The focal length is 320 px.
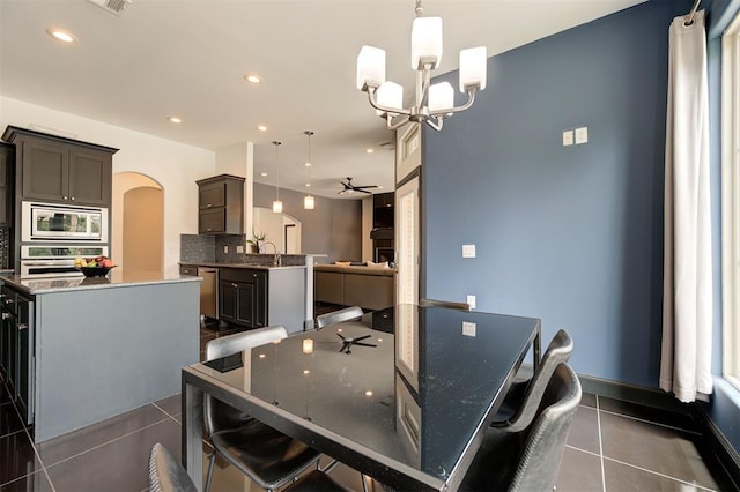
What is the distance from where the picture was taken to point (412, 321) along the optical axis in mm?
1759

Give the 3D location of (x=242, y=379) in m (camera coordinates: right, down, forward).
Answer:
(-0.39, 0.41, 0.99)

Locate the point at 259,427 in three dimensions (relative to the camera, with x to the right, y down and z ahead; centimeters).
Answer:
(-43, 71, 125)

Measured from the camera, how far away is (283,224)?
1041 cm

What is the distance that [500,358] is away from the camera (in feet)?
3.80

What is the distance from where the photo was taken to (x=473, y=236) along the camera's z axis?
119 inches

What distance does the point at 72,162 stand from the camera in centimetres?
373

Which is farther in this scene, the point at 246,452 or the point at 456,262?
the point at 456,262

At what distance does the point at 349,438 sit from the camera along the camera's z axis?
0.68 meters

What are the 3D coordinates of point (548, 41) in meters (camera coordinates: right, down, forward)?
(1.48, -1.70, 2.67)

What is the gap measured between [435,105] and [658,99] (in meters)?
1.65

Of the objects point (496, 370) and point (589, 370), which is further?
point (589, 370)

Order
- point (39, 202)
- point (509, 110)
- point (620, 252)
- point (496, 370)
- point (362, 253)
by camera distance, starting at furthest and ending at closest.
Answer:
point (362, 253) → point (39, 202) → point (509, 110) → point (620, 252) → point (496, 370)

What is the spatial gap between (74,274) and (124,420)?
2032mm

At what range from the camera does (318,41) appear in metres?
2.68

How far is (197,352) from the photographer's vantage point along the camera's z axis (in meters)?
2.67

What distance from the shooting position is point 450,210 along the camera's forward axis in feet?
10.4

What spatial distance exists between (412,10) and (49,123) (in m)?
4.60

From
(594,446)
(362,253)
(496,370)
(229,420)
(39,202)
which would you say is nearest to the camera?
(496,370)

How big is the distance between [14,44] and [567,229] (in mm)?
4857

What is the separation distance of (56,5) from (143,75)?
0.94 metres

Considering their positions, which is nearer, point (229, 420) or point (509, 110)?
point (229, 420)

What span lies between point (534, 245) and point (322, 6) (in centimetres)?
245
